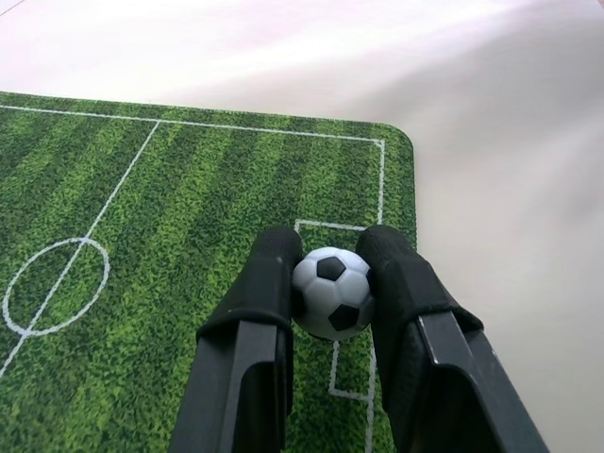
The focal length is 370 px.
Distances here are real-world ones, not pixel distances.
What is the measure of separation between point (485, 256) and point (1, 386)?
16.6cm

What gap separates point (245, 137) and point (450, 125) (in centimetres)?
10.0

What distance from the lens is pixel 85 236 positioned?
5.96 inches

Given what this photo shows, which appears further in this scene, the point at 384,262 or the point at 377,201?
the point at 377,201

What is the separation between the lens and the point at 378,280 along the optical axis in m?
0.080

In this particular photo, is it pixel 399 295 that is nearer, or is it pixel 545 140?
pixel 399 295

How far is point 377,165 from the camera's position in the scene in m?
0.165

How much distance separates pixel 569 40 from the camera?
22.1cm

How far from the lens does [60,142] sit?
194mm

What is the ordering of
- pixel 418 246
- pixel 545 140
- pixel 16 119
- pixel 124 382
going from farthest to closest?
pixel 16 119 → pixel 545 140 → pixel 418 246 → pixel 124 382

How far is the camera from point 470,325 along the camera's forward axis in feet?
0.216

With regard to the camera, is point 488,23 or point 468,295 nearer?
point 468,295

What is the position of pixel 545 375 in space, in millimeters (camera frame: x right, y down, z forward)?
(71, 43, 107)

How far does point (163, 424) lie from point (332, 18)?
262 mm

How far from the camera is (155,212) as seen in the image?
6.16 inches

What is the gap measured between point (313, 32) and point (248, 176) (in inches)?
5.51

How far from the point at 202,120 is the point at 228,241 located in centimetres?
8.3

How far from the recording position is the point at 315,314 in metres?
0.081

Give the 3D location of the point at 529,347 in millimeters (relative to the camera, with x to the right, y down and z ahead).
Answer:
(70, 37, 112)

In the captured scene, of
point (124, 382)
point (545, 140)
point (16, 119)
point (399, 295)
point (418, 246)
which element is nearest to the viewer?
point (399, 295)

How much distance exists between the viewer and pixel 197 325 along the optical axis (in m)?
0.123

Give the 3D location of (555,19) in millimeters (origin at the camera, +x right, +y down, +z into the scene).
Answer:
(164, -135, 238)

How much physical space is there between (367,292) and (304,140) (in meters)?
0.113
